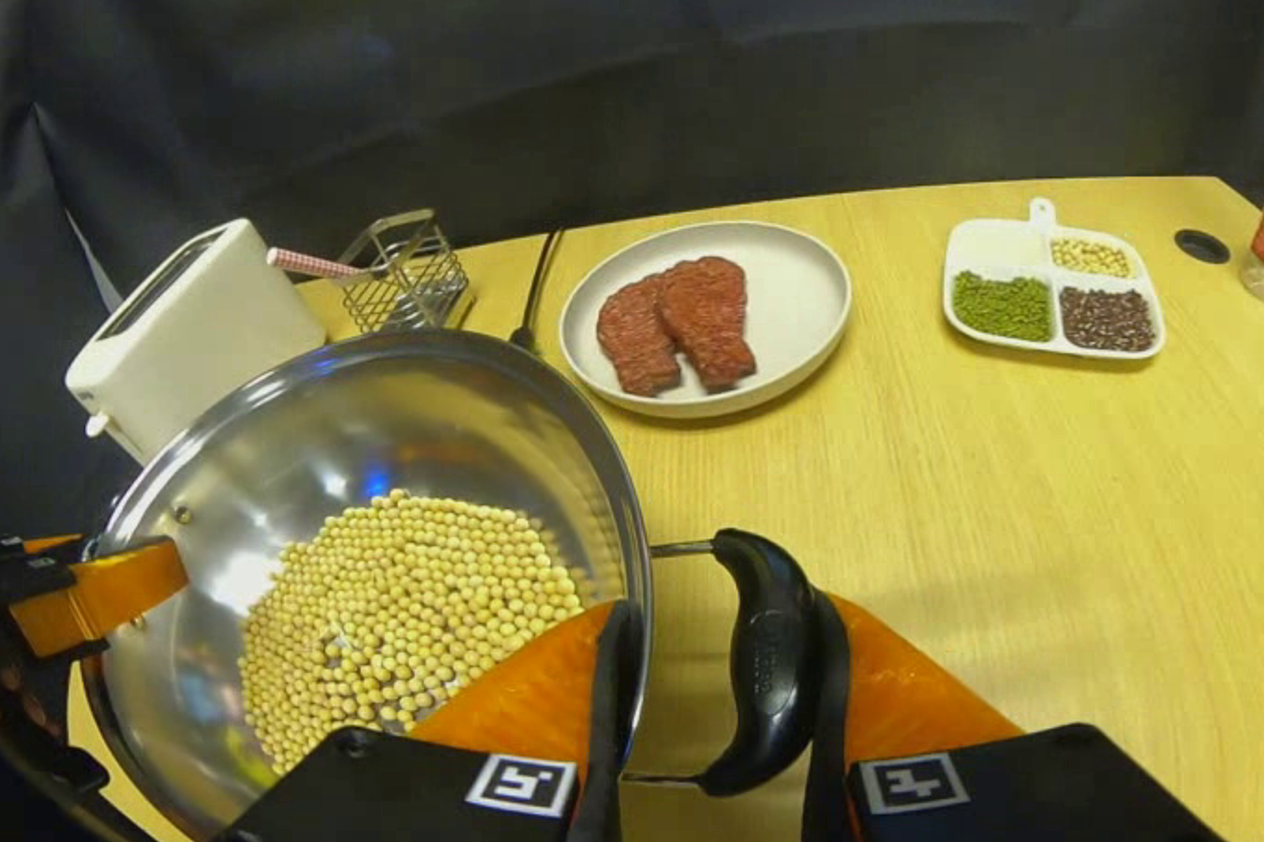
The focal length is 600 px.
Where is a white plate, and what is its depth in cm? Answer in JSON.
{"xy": [794, 272], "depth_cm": 44.8}
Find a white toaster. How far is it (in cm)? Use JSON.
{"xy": [209, 324], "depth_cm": 32.2}
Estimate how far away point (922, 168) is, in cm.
54.4
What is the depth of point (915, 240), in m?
0.473
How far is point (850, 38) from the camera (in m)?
0.459
